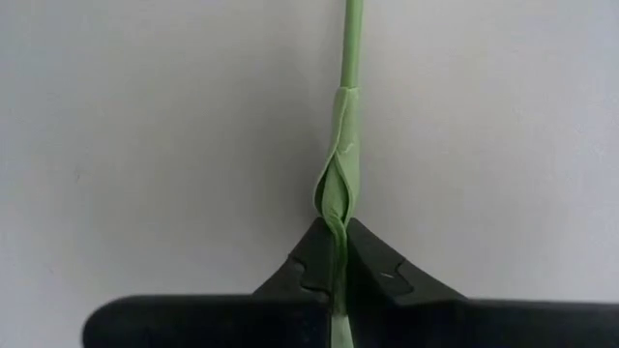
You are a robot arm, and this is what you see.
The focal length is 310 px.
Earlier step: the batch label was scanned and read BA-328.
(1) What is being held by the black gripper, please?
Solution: A green stem-like object
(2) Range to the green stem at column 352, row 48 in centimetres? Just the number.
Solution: 8.9
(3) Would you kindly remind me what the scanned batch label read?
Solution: BA-328
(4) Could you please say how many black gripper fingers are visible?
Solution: Two
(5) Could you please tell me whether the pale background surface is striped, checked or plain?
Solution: Plain
